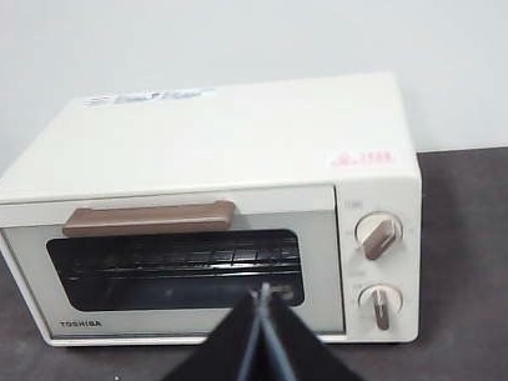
Operator: L/R offset to the beige handle from the tips?
Robot: left by 2.4 inches
Operator: Tool tip moves 6 inches along its heading. Still short of the beige handle afterwards?
Robot: yep
